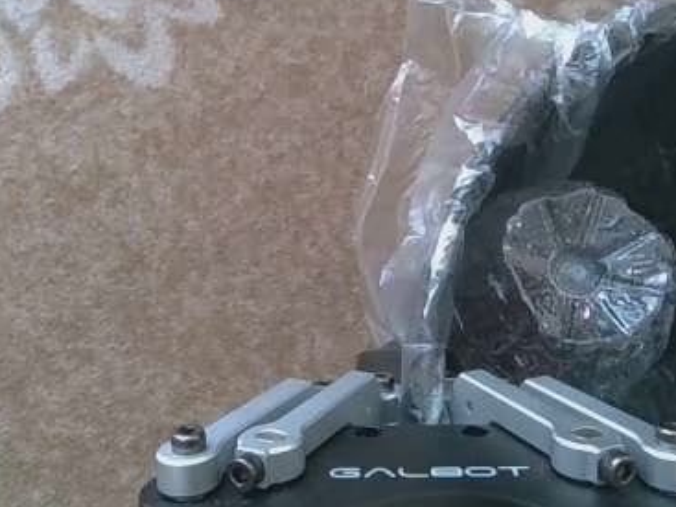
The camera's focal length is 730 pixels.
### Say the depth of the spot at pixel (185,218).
Roughly 43.2 cm.

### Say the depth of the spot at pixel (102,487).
Roughly 39.0 cm.

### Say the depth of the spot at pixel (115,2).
Roughly 45.6 cm.

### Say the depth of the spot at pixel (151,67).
Roughly 45.0 cm.

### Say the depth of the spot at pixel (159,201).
Roughly 43.2 cm.

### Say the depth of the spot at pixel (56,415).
Roughly 39.4 cm.

